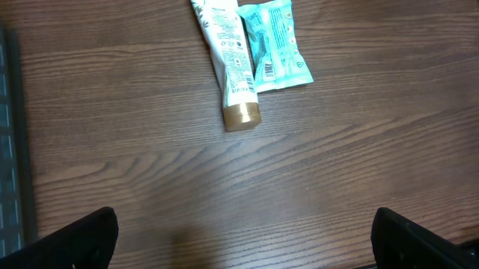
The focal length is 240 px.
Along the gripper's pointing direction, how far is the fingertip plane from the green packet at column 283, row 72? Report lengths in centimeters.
27.4

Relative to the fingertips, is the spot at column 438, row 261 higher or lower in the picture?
Lower.

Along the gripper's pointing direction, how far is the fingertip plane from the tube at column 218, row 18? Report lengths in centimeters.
29.5

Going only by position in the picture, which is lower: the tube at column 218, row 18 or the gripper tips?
The gripper tips.

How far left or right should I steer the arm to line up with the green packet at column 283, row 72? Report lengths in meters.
right: 0.060

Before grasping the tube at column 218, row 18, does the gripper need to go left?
Yes.

